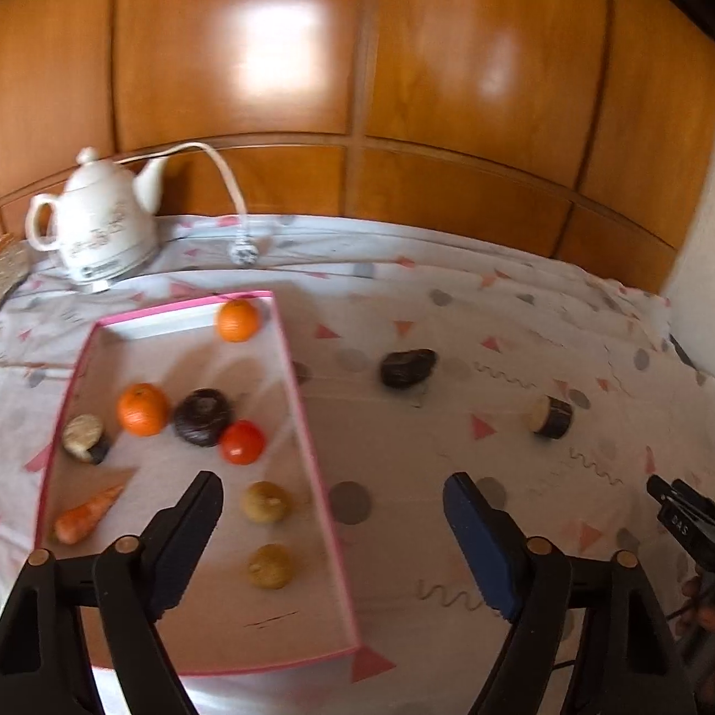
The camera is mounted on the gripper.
Which one is less deep in the scene, the kettle at (99, 231) or the carrot at (86, 515)? Answer in JSON.
Answer: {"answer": "carrot"}
Guess how far the tomato at (242, 441) is from the lens. Report lengths in centimeters. Answer in JSON.
Answer: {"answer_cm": 20.6}
how wide would u say the tomato at (242, 441) is
Report lengths in centimeters. Answer in JSON.
Answer: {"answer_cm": 2.8}
